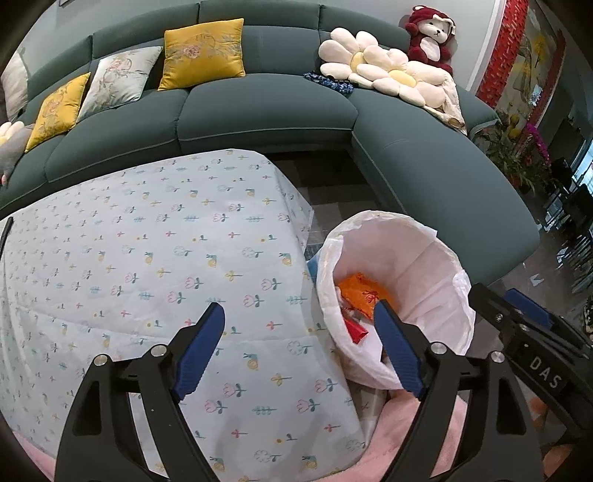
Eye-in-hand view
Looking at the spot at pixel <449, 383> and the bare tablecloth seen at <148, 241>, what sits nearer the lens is the spot at pixel <449, 383>.
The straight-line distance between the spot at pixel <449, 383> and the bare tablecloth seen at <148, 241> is 36.1 centimeters.
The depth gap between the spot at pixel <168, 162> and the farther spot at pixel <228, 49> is 36.5 centimeters.
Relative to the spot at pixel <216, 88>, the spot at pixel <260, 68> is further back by 17.6 centimeters.
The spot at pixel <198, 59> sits 73.1 centimeters from the camera.
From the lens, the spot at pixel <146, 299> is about 23.8 centimeters away.
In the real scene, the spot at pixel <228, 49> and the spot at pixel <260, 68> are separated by 22.4 centimeters, point to point.
